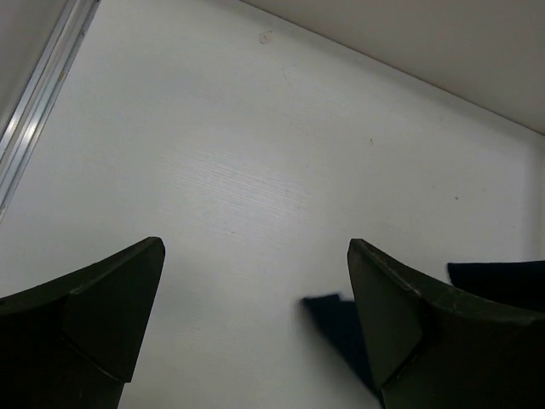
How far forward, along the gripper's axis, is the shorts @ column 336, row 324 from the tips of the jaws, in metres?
about 0.107 m
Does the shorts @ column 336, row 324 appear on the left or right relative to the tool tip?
right
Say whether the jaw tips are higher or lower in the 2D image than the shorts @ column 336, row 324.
higher
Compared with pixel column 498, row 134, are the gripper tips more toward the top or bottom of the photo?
bottom
